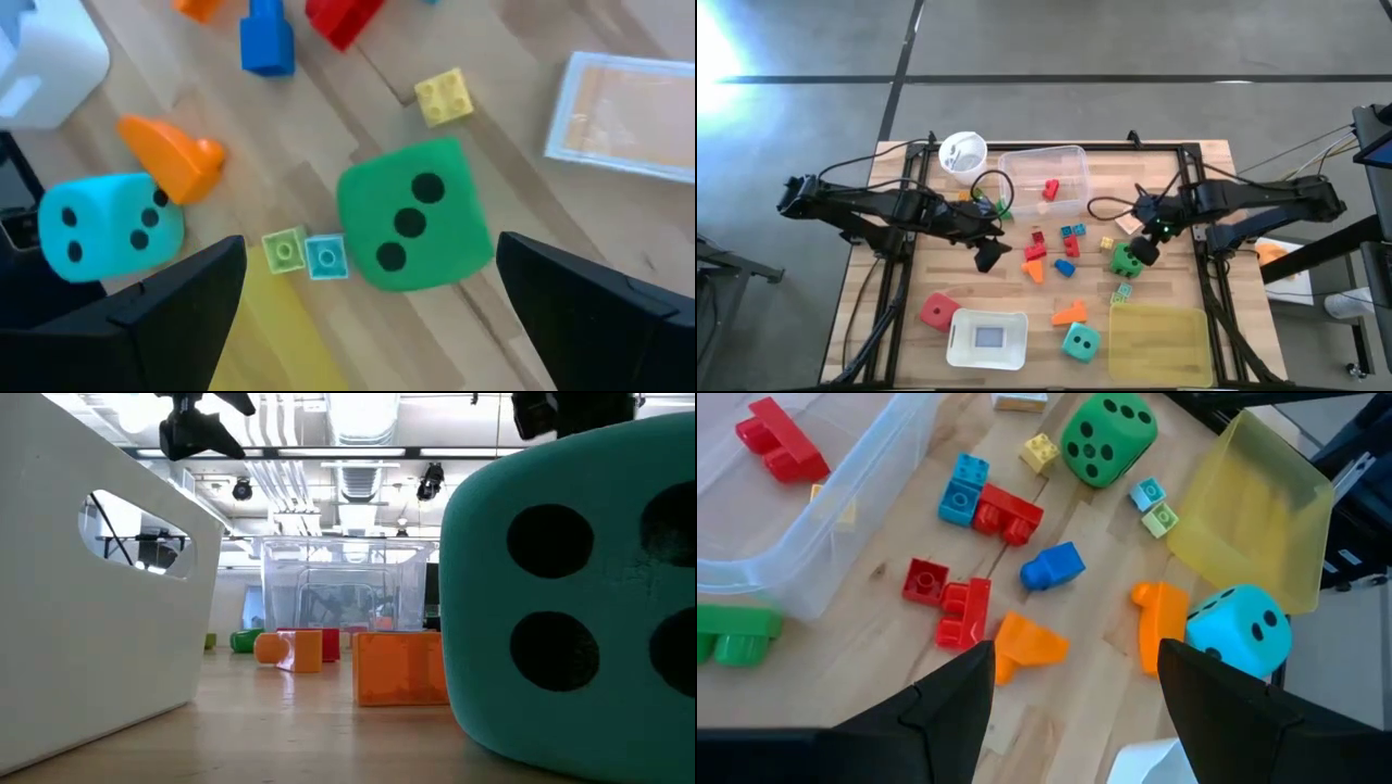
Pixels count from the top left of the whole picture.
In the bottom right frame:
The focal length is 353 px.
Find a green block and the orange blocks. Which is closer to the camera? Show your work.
Green block: at (728, 632), depth ≈ 23.0 cm
Orange blocks: at (1027, 645), depth ≈ 30.1 cm
Comparison: 23.0 < 30.1
Closer to the camera: green block
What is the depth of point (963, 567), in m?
0.34
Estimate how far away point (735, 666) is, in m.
0.25
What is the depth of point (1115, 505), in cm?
43.6
